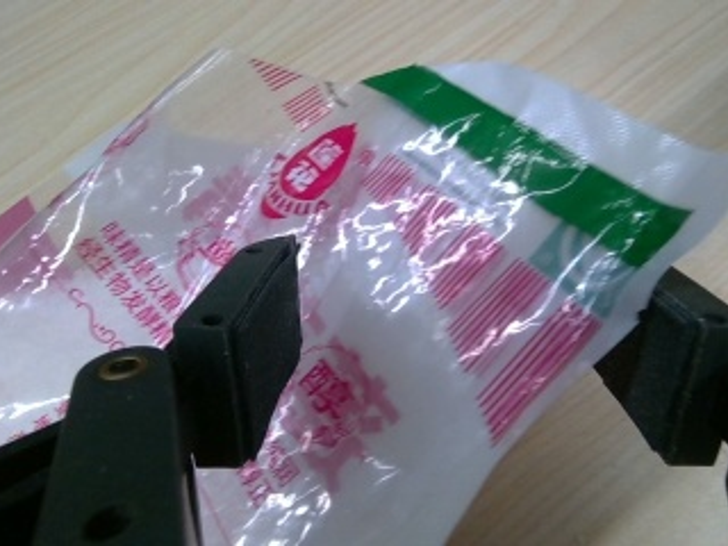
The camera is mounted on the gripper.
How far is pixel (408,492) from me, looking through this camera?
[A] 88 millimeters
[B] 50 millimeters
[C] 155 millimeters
[A] 88 millimeters
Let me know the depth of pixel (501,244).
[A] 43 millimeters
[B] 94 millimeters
[B] 94 millimeters
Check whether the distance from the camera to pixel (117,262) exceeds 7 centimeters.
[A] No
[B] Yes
[B] Yes
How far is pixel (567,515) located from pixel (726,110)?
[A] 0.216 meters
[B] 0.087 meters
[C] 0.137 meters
[C] 0.137 meters
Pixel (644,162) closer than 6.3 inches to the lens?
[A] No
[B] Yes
[B] Yes
